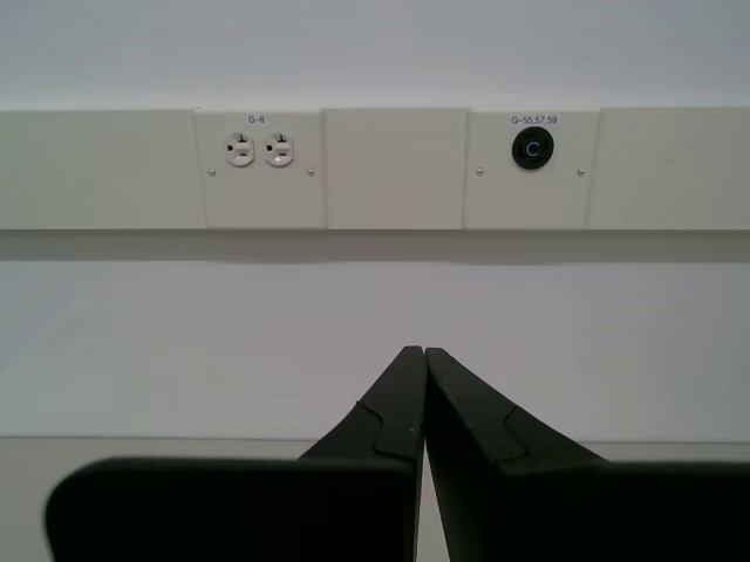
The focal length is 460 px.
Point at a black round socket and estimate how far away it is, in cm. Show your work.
Pixel: (532, 145)
Endpoints: (533, 127), (533, 170)
Apparent span = 170 - 127 = 43 px
True span ≈ 3.6 cm
Distance from the camera = focal length × true span / apparent span = 460 × 3.6 / 43 = 38.5 cm
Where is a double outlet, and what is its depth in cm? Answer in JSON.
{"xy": [240, 145], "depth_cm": 39.0}
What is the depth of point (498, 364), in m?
0.50
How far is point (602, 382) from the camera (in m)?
0.51
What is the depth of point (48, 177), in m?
0.41
